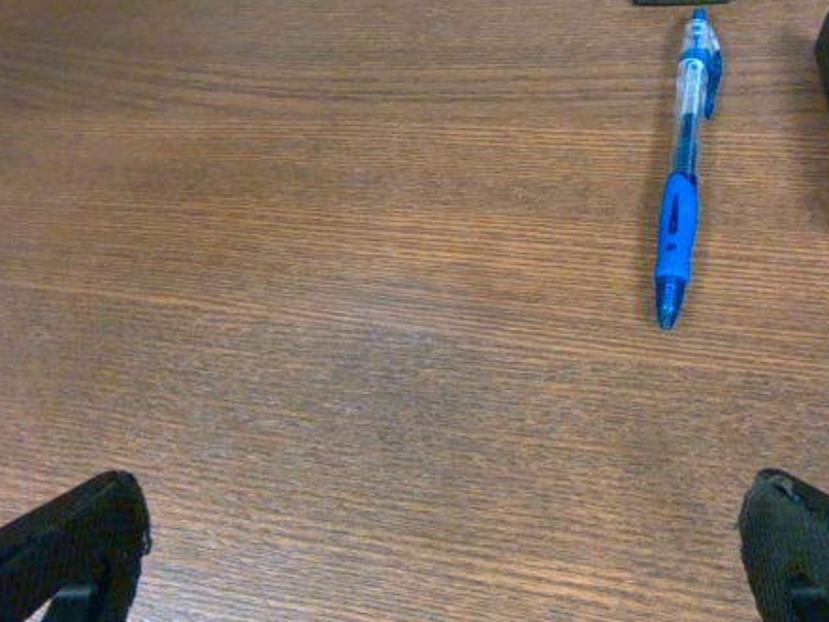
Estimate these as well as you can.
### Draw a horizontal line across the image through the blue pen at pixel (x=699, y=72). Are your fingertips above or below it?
below

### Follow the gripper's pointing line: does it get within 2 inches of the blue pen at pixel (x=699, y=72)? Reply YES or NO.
NO

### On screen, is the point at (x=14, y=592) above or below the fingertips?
below

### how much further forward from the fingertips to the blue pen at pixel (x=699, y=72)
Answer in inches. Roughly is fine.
7

